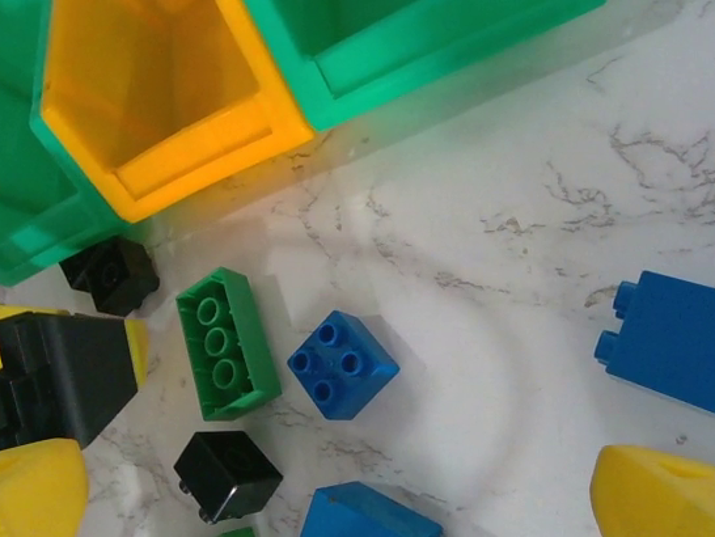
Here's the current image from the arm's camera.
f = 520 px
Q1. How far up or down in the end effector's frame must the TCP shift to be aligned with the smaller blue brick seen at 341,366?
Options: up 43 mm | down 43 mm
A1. down 43 mm

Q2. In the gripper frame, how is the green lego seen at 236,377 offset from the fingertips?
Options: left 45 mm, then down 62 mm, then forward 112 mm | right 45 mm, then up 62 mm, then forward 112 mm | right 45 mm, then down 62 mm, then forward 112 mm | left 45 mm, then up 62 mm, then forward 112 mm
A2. left 45 mm, then down 62 mm, then forward 112 mm

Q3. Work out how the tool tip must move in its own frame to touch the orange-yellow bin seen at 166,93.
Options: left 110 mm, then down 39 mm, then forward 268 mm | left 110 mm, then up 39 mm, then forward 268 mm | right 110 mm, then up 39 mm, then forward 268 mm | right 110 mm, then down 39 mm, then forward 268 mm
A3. left 110 mm, then up 39 mm, then forward 268 mm

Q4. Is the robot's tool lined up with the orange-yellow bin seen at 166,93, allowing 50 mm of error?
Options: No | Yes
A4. No

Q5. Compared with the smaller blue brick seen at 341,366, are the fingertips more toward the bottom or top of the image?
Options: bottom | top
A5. bottom

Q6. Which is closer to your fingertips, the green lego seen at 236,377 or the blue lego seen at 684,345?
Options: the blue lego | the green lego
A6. the blue lego

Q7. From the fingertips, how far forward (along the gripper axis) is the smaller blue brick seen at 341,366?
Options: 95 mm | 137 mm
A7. 95 mm

